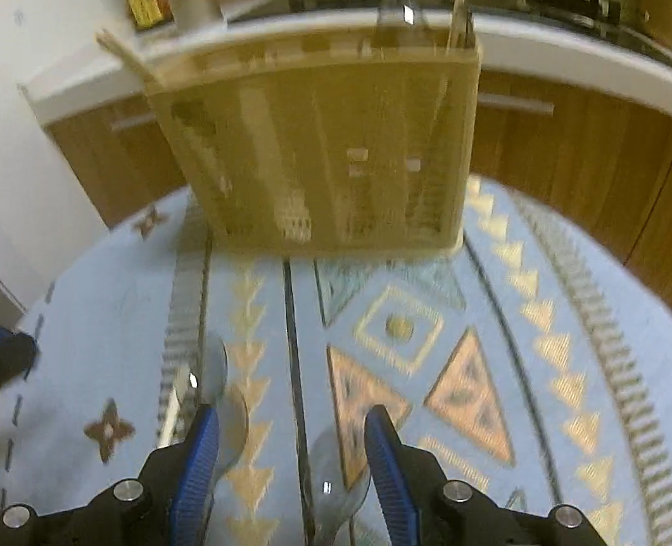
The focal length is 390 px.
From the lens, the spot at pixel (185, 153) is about 0.223 metres away.
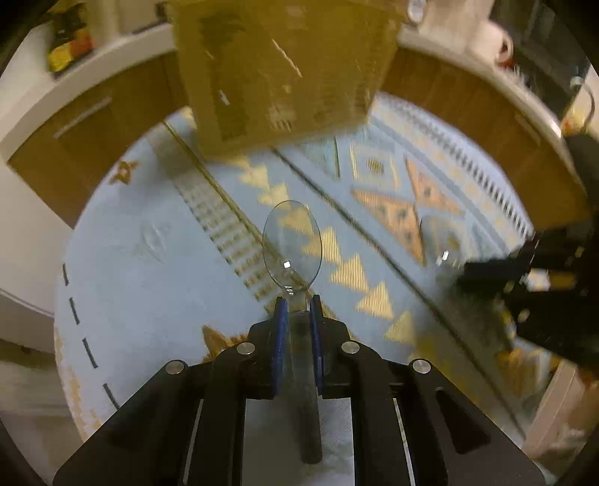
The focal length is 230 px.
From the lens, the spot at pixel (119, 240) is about 0.148 metres away.
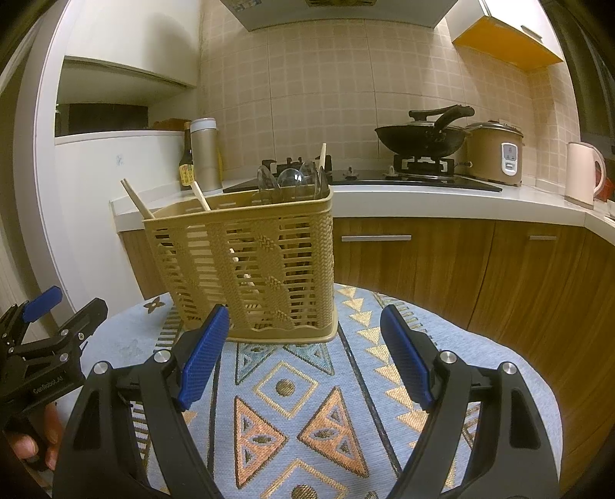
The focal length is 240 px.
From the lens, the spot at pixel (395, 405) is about 0.152 metres away.
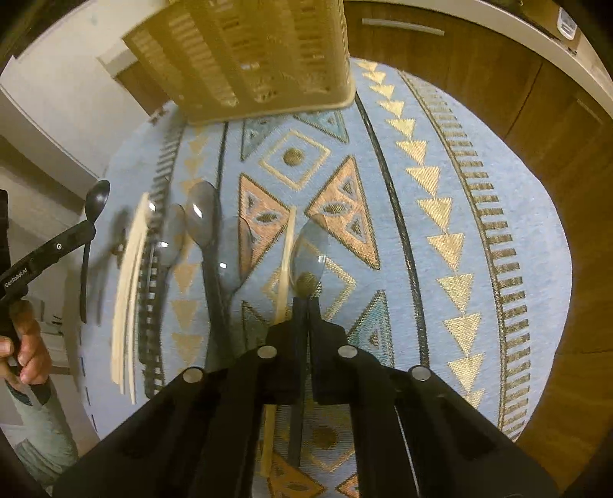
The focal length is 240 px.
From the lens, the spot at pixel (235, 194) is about 0.177 metres away.
